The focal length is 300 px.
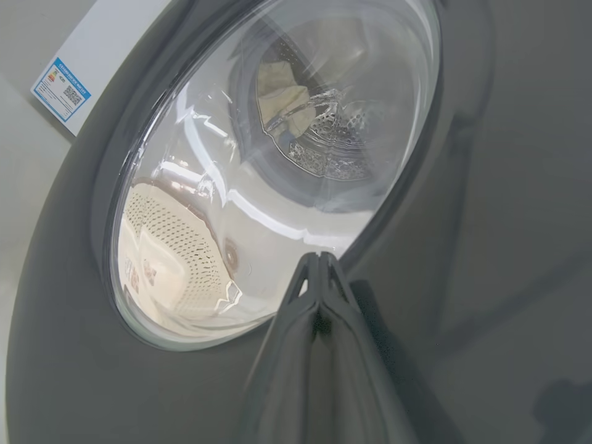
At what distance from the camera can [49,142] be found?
1.727 ft

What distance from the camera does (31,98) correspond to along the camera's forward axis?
0.518 metres

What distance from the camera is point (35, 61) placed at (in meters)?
0.536

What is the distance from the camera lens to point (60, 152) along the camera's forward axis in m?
0.537

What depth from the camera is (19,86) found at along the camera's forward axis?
1.665ft

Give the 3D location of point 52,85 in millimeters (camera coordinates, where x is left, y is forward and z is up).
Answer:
(387, 480, 218)

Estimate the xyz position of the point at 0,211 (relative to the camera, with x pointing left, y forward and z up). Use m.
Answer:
(0.434, 0.450, 0.016)

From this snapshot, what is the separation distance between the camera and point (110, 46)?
1.330ft

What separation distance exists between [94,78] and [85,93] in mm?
38

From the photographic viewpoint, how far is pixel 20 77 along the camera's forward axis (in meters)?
0.512

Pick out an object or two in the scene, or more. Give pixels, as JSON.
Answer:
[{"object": "glass", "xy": [267, 184]}]

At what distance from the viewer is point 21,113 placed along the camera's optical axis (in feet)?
1.645

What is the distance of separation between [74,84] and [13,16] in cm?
23.5

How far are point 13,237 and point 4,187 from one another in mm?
77
